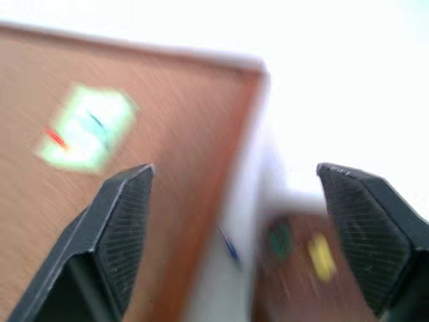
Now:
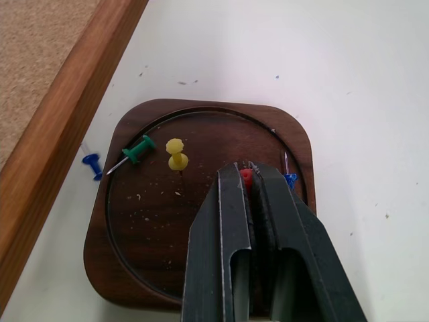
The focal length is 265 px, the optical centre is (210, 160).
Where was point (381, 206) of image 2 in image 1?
out of view
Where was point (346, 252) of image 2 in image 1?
out of view
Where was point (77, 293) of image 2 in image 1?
out of view
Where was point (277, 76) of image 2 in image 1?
hidden
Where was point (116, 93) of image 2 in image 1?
[257, 196]
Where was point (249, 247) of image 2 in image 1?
on the gripper
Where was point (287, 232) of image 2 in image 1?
on the gripper
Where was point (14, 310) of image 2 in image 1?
out of view
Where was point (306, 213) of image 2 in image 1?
on the gripper
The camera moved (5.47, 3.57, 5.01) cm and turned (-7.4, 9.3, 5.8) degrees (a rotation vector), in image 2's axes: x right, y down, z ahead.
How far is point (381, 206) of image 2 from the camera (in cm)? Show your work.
In image 1: out of view, so can't triangulate
Estimated depth ≈ 12.3 cm
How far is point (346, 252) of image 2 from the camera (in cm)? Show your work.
In image 1: out of view, so can't triangulate
Estimated depth ≈ 11.4 cm
